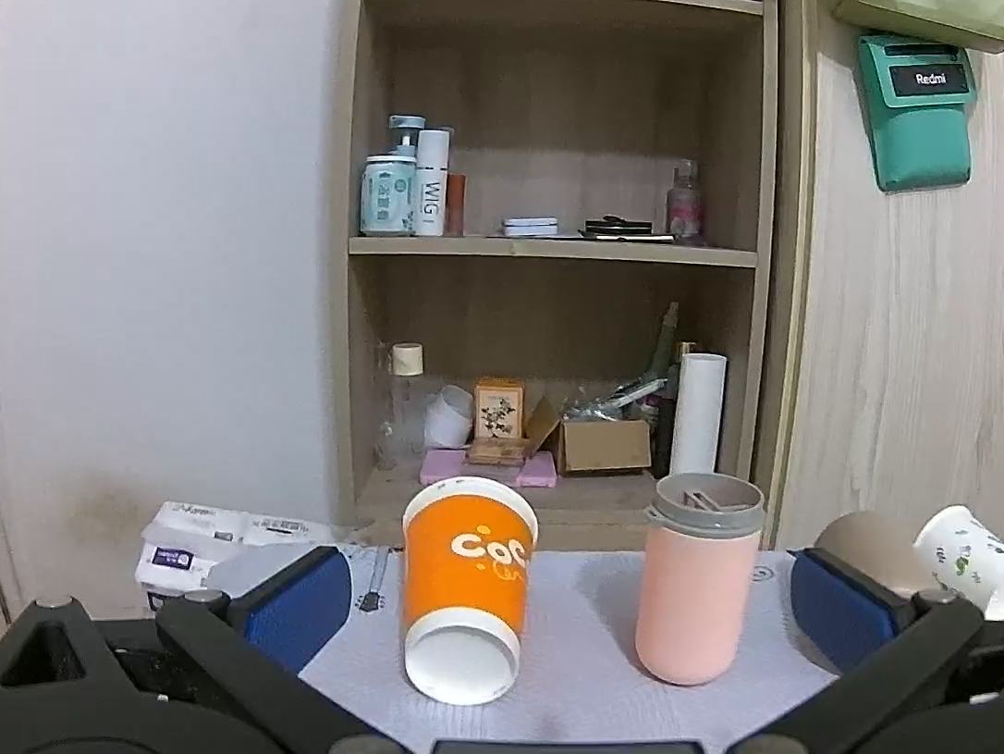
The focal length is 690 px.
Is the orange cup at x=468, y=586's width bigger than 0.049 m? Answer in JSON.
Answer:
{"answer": true}
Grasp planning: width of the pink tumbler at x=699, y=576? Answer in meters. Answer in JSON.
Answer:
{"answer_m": 0.059}
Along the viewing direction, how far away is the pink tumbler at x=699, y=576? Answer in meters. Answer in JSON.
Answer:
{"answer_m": 0.335}
